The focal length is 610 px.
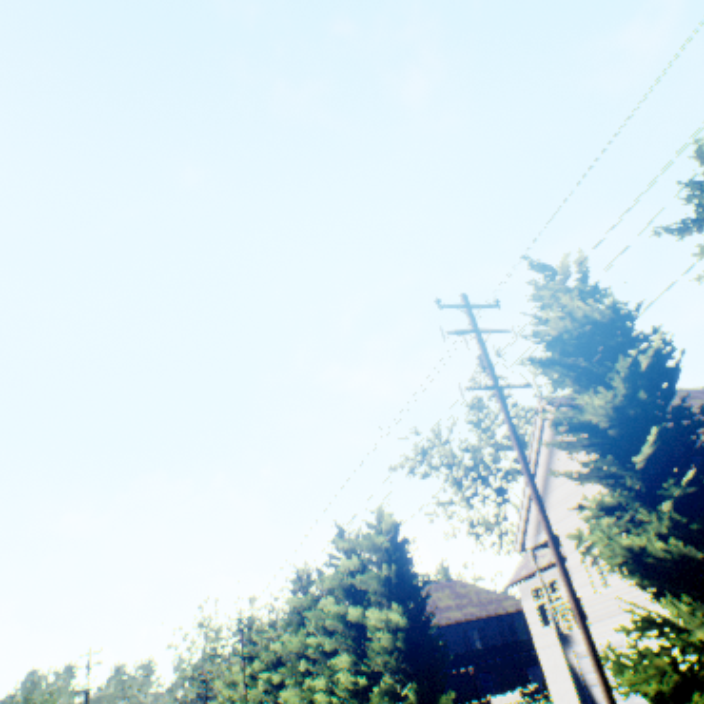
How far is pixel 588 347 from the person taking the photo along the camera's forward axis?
15.9 meters

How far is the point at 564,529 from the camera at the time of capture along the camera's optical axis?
25.5 m

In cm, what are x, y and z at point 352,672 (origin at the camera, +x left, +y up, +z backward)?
(-6, -1544, -3291)

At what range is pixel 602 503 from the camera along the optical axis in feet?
47.2

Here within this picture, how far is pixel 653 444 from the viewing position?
14.0 m

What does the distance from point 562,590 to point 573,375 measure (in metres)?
21.6

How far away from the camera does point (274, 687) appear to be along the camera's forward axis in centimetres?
5173

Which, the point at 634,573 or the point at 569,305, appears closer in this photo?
the point at 634,573

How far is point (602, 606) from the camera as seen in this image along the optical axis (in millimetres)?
23740

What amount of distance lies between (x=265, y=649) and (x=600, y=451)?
50.4 m

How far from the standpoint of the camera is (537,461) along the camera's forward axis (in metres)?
26.7

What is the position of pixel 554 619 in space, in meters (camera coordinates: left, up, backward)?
(-8.18, -10.46, -26.53)

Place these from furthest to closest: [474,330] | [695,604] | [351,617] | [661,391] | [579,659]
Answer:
1. [351,617]
2. [579,659]
3. [474,330]
4. [661,391]
5. [695,604]

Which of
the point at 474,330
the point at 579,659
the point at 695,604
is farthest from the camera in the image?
the point at 579,659

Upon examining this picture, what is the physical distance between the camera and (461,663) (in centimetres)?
5953

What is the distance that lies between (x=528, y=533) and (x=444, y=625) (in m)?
37.7

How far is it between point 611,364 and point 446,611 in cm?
5371

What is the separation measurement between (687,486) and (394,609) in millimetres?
17846

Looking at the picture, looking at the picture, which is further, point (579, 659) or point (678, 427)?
point (579, 659)

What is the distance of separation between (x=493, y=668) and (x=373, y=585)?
38.3 metres

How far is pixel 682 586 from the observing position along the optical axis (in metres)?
13.7

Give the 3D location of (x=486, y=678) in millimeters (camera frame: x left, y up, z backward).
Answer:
(-12259, -28987, -60847)

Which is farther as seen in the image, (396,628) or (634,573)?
(396,628)
